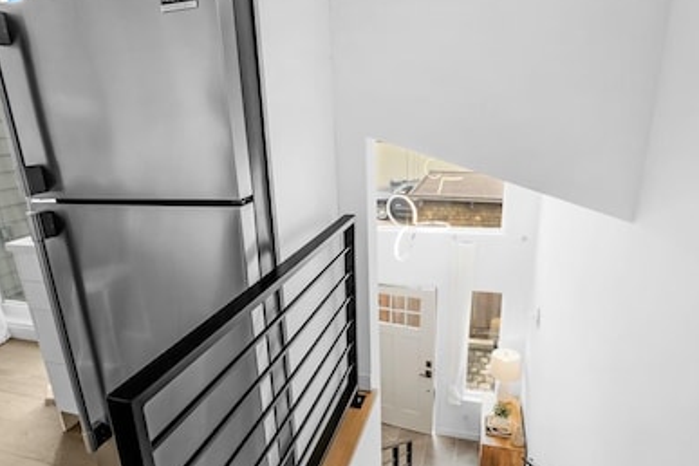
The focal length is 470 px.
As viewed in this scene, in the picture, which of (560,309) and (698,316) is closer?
(698,316)

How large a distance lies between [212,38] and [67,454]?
2.12 metres

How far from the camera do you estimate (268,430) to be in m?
1.58

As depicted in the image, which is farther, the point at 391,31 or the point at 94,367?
the point at 391,31

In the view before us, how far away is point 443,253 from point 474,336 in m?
1.30

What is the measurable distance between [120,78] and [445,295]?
13.8 feet

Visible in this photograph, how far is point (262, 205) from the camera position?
1486 mm

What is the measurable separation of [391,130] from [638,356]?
1339 millimetres

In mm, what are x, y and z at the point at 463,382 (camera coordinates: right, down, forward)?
(1296, 1728, 5350)

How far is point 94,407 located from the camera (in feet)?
5.85

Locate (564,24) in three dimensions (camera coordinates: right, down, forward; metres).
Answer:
(0.78, -0.76, 1.79)

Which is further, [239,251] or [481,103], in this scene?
[481,103]

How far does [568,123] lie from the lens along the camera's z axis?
72.9 inches

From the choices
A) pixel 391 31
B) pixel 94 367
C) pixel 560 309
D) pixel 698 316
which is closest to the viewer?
pixel 698 316

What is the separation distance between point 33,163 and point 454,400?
4936mm

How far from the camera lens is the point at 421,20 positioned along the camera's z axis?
199 cm

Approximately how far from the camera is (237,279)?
1409 mm

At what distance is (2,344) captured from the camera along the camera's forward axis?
331 centimetres

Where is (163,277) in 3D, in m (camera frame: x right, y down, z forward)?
(-0.62, 0.15, 1.52)

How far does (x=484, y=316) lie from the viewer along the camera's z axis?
546 centimetres

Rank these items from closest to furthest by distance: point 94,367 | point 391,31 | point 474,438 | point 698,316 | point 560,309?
point 698,316
point 94,367
point 391,31
point 560,309
point 474,438

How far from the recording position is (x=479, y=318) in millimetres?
5496

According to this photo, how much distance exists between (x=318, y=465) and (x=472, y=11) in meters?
1.86
